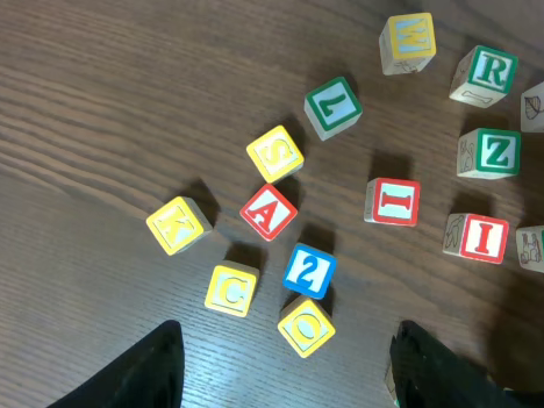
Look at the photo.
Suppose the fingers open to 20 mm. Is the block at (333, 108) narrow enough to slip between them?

No

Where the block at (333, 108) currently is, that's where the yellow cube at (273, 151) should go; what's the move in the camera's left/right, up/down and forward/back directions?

40 mm right, 29 mm up and 0 mm back

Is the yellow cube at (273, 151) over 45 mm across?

No

